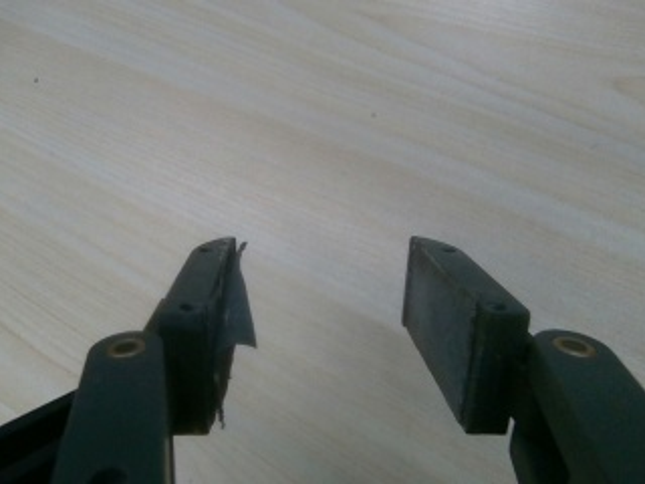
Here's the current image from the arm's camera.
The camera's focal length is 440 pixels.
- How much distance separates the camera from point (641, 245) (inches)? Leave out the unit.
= 6.5
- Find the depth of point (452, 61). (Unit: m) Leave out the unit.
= 0.195
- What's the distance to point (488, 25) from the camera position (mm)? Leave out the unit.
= 198
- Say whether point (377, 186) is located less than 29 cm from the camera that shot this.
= Yes.
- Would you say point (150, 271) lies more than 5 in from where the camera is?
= Yes.
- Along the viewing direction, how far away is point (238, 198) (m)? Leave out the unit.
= 0.186
